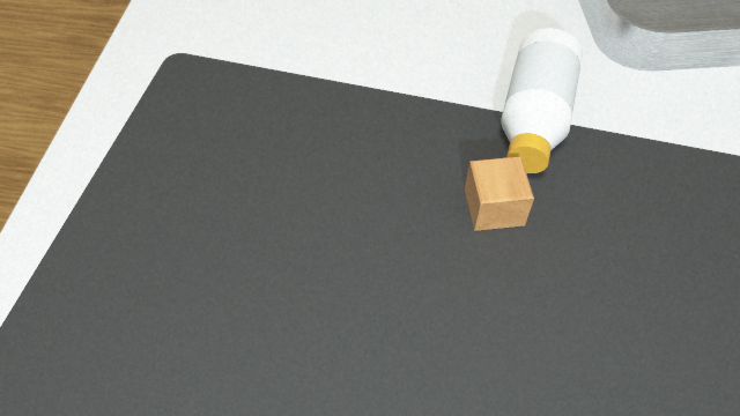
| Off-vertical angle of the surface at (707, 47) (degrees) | 0 |
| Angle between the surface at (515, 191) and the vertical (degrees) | 89 |
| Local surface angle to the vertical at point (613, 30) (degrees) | 0 |
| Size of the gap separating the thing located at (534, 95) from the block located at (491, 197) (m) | 0.006 |
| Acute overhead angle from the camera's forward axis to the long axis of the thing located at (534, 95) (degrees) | 17 |
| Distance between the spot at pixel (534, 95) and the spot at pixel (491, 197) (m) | 0.090 |
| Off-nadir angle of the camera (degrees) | 34 |
